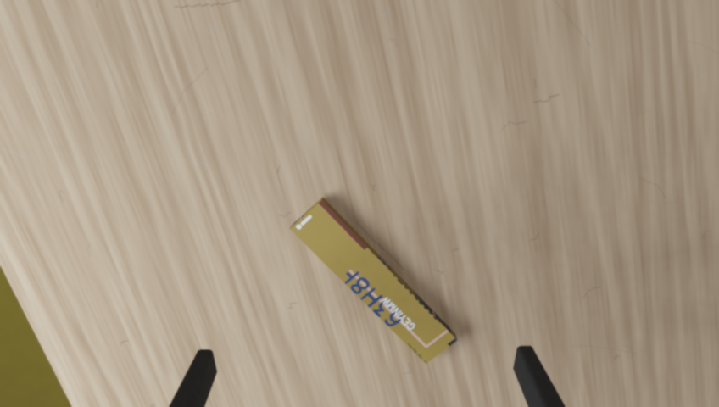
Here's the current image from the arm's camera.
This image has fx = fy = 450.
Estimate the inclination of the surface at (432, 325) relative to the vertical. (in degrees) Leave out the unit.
90
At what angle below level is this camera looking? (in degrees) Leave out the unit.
73
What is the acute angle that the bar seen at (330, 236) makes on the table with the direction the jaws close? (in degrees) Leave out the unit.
48
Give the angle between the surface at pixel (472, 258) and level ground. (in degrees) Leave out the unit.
0
